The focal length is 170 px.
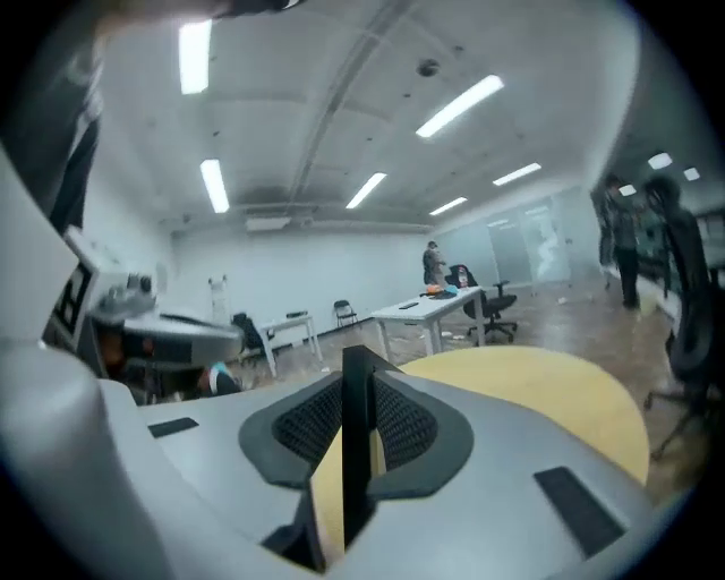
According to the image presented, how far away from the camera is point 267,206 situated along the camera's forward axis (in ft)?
10.088

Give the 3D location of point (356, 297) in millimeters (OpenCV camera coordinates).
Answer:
(-102, 310, 4958)

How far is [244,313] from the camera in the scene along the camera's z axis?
3430 millimetres

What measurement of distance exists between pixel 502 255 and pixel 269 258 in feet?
22.030

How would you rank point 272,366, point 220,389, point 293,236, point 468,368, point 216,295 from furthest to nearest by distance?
point 293,236, point 216,295, point 272,366, point 220,389, point 468,368

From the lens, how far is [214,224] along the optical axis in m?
3.332

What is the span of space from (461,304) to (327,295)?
3744 mm

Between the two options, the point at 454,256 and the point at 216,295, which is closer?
the point at 216,295

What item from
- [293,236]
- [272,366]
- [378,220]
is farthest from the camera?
[378,220]

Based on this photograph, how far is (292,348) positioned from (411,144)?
17.188 feet

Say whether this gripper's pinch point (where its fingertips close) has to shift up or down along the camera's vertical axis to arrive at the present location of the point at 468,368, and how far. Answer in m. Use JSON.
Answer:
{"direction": "down", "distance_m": 0.170}

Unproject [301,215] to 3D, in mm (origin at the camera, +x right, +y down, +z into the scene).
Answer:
(-1383, -1698, 3815)

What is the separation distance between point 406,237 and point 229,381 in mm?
6367

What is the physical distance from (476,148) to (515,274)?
3712 mm

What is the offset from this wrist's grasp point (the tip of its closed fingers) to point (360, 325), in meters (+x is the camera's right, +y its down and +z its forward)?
(0.035, 1.011, 4.486)

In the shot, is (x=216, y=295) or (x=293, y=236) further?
(x=293, y=236)

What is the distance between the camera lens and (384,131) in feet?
8.322

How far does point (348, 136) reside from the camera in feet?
8.314

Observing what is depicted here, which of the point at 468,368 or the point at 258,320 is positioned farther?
the point at 258,320

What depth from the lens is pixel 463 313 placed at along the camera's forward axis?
331.0 cm

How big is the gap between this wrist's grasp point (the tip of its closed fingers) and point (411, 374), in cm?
43.8

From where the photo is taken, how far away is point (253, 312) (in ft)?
11.934

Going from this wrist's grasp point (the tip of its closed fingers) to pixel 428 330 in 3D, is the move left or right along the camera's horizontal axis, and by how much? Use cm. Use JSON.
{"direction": "right", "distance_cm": 41.9}

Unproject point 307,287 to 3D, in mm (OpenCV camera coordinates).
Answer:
(-1354, 12, 4336)

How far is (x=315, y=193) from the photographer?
164.29 inches

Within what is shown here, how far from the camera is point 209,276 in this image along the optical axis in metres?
3.203

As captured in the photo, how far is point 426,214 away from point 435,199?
2.295 feet
